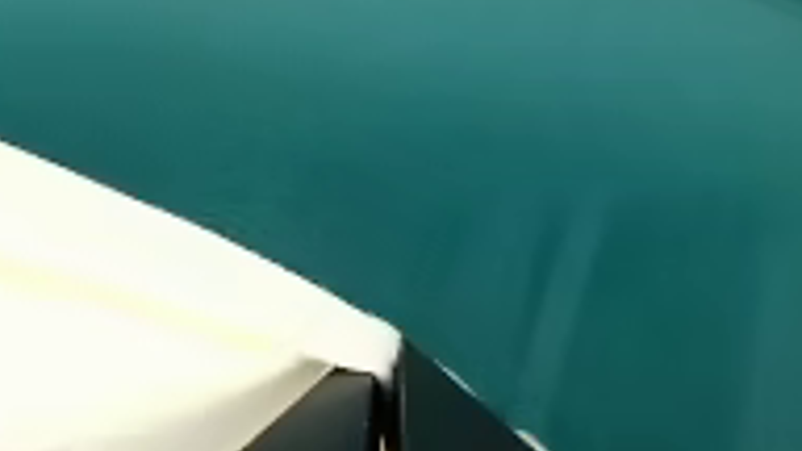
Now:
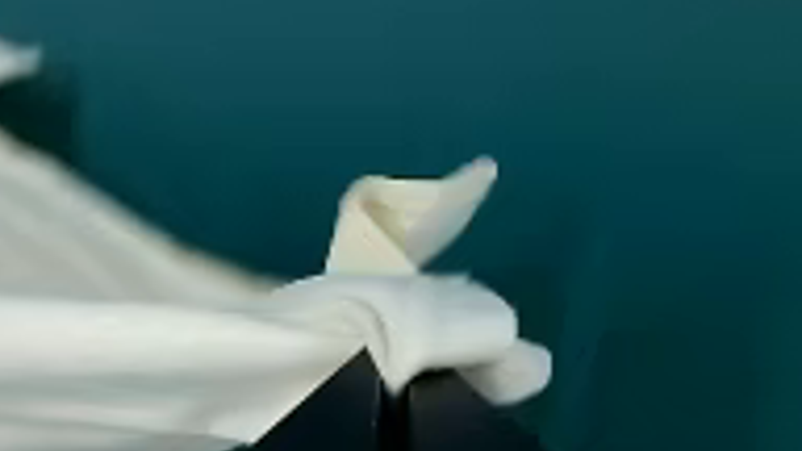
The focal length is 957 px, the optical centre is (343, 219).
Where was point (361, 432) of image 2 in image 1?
on the gripper
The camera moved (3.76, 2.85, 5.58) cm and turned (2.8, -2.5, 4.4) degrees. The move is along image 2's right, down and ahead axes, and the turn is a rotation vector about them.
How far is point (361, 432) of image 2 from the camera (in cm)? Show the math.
In image 1: it moves with the camera, so can't triangulate
Depth by eye ≈ 13.1 cm
